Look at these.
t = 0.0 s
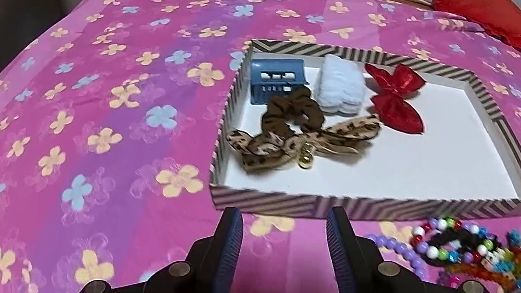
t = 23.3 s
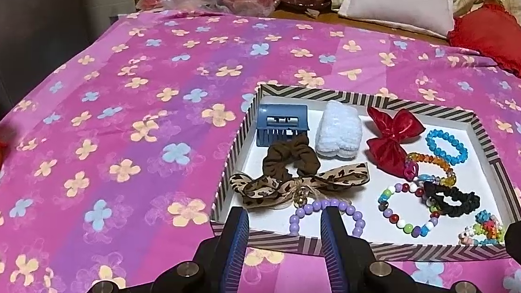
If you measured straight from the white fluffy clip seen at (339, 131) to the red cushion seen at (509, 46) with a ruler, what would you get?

706 mm

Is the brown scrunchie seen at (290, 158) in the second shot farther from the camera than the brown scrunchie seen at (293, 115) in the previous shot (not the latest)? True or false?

True

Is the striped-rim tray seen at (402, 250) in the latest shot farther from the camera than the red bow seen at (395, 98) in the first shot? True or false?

False

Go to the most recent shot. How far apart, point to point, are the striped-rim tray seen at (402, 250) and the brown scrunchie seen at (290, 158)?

160 mm

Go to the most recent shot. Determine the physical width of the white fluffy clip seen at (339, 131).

52 mm

